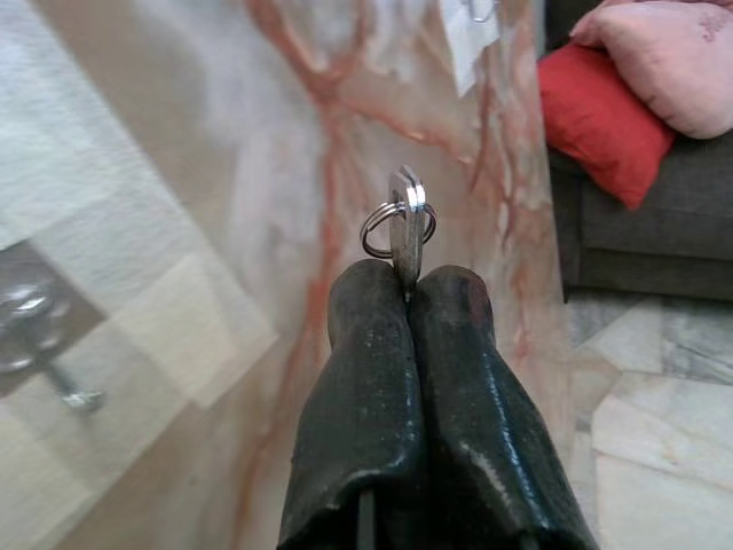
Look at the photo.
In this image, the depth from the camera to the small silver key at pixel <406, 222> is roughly 88 mm.
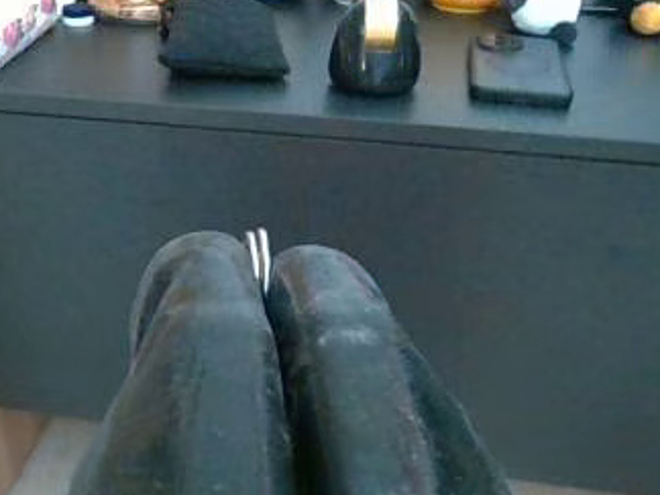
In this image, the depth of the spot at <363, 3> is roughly 667 mm.
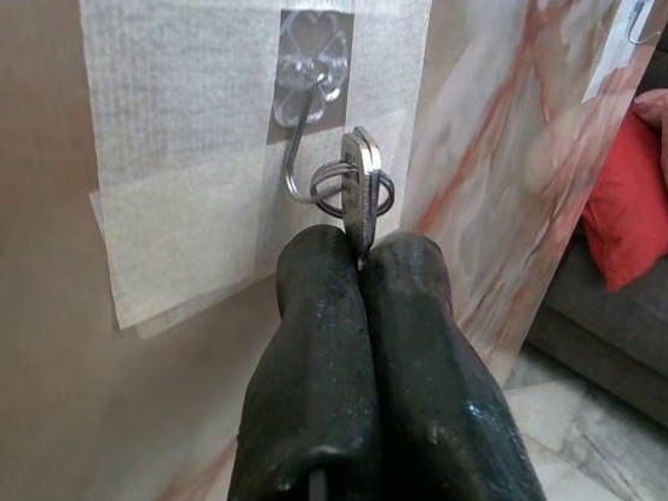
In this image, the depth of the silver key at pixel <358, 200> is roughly 98 mm.
